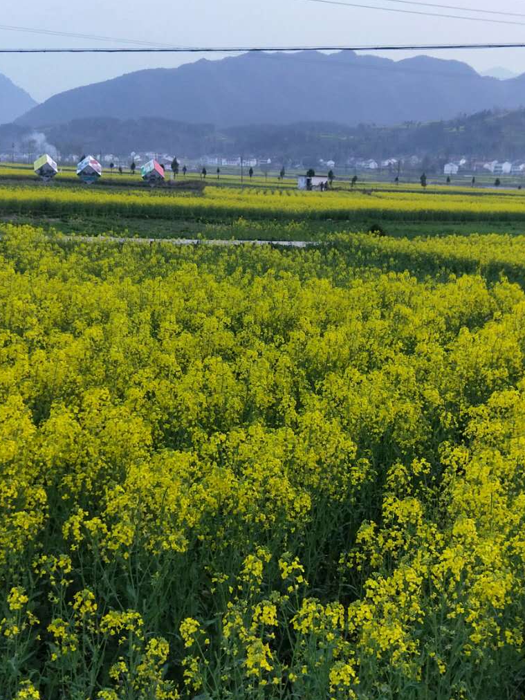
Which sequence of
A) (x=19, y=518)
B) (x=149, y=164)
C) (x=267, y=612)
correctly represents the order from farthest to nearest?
1. (x=149, y=164)
2. (x=19, y=518)
3. (x=267, y=612)

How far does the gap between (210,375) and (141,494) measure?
3.35m

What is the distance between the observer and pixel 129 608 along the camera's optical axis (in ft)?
15.2

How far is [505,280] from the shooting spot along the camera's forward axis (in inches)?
698

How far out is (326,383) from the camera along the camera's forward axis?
325 inches

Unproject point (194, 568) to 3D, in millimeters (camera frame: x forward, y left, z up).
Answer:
(4799, 443, -1415)

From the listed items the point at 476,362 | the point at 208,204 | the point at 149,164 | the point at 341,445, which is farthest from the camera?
the point at 149,164

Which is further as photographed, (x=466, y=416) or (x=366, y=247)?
(x=366, y=247)

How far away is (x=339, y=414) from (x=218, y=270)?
10601mm

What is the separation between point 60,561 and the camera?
4211 millimetres

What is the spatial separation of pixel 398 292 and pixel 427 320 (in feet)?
9.31

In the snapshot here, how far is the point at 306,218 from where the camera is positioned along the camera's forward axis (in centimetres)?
3783

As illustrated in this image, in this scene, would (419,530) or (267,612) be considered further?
(419,530)

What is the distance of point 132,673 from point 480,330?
970 centimetres

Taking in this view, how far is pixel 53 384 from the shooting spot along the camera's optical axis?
7920mm

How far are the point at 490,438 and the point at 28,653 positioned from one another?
4427 millimetres

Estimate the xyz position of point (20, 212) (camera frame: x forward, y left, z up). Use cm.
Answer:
(3439, 1099, 622)

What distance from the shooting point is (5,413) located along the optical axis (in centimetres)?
607

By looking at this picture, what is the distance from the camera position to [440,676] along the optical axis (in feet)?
13.2

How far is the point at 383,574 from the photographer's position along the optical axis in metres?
5.15

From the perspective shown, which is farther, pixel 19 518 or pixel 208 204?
pixel 208 204

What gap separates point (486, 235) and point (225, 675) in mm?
30341

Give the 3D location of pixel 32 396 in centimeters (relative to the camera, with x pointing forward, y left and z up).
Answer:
(772, 237, -48)
